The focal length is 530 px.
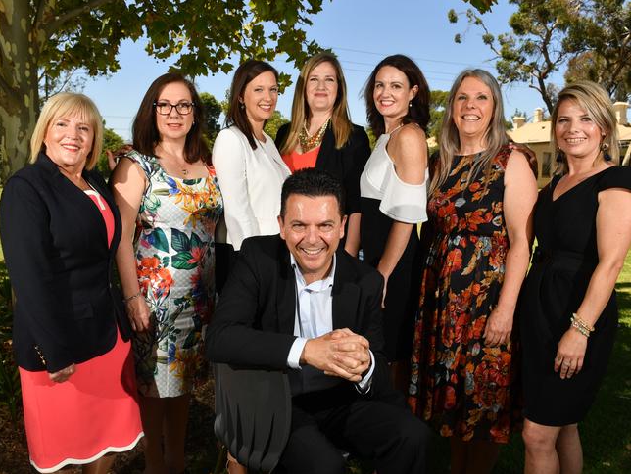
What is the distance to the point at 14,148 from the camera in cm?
435

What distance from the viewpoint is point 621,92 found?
33254mm

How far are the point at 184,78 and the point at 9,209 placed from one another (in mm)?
1419

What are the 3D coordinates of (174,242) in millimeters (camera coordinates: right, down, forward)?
(-870, 33, 3289)

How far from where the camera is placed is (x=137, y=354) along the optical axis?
3.37 meters

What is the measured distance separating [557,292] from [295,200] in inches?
60.2

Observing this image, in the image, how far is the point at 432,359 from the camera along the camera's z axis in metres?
3.35

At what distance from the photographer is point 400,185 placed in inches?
128

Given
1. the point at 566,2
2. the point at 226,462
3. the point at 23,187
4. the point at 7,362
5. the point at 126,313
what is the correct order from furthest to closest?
the point at 566,2 > the point at 7,362 > the point at 226,462 > the point at 126,313 > the point at 23,187

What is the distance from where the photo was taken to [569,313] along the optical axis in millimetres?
2881

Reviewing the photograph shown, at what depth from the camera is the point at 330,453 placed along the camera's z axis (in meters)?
2.42

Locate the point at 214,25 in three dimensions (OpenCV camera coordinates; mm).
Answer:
(-1238, -2577, 6486)

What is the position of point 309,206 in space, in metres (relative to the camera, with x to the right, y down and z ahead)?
(-0.03, -0.15, 2.64)

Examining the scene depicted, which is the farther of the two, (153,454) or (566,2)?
(566,2)

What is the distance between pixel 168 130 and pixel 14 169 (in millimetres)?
1881

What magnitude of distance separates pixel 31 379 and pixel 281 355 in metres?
1.32

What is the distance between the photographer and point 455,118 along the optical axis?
11.0ft

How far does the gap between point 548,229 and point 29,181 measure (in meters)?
2.72

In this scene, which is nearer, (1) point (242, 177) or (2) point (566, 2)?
(1) point (242, 177)

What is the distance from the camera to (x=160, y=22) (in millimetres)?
5848

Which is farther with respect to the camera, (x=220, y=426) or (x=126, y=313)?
(x=126, y=313)

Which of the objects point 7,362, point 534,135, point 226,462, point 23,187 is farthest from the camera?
point 534,135

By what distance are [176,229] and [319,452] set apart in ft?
5.26
